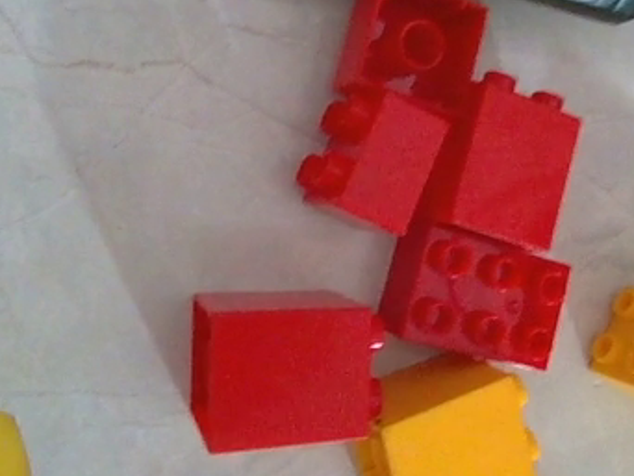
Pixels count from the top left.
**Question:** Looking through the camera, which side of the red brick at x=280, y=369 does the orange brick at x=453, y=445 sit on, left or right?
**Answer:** right

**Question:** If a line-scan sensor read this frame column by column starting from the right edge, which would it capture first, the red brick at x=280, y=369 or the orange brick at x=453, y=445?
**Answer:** the orange brick

